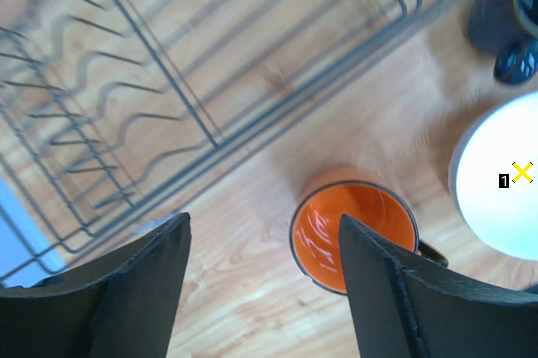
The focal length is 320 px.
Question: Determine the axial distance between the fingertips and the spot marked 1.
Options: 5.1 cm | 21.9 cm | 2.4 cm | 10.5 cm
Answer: 10.5 cm

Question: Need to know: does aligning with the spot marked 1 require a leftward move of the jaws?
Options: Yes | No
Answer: No

